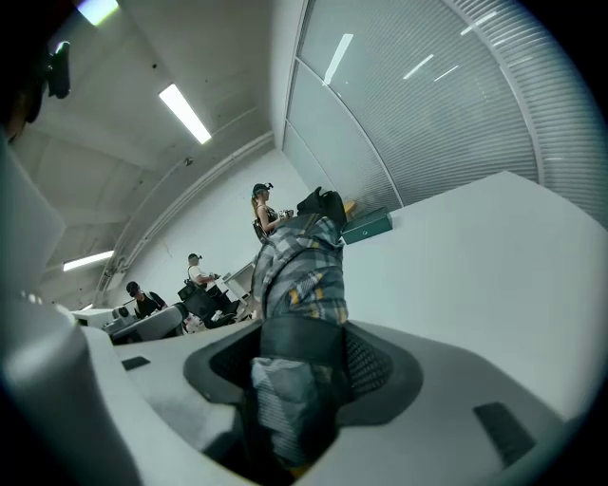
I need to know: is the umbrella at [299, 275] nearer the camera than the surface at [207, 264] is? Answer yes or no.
Yes
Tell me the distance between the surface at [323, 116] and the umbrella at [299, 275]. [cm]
approx 181.2 centimeters
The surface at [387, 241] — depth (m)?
Roughly 0.525 meters from the viewpoint.
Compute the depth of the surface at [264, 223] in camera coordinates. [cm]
Close to 146.5 centimeters.
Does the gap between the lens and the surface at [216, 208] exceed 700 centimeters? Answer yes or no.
No
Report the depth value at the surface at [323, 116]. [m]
Estimated at 1.218 meters.
